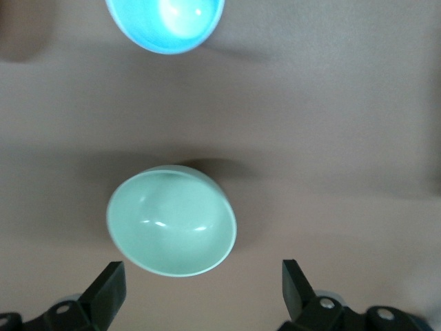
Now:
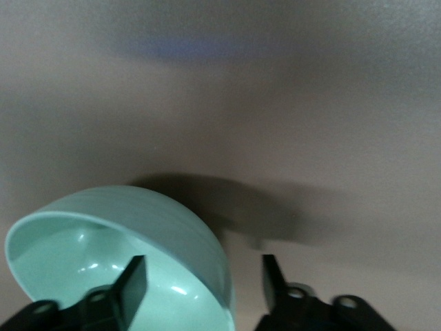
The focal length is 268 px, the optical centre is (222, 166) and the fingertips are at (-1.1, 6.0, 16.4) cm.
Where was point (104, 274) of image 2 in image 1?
[152, 228]
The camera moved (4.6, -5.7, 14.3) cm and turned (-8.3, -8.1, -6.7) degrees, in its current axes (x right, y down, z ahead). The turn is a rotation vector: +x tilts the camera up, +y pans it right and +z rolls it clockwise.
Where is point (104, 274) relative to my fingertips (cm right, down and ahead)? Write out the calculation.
In image 1: (152, 228)
Lens distortion: small
With the camera's turn undone = (152, 228) rotated by (8.3, 8.1, 6.7) degrees = (188, 181)
Shift in y = 181 − 274 = -93 px
Pixels from centre = 181 − 166 = 15 px
Depth = (focal length × move down − pixels from centre × move ahead) / shift = (268 × (-5.7) − 15 × 14.3) / (-93) = (-1527.6 − 214.5) / (-93) = -1742.1 / (-93) = 18.7 cm
Right of the camera = (x − centre x) × depth / focal length = (104 − 222) × 18.7 / 268 = -8.2 cm
Down from the camera = (y − centre y) × depth / focal length = (274 − 166) × 18.7 / 268 = 7.5 cm
Offset = (right, down, depth) − fingertips = (-8.2, 7.5, 18.7) − (-1.1, 6.0, 16.4) = (-7.1, 1.5, 2.3) cm
Between the fingers? no
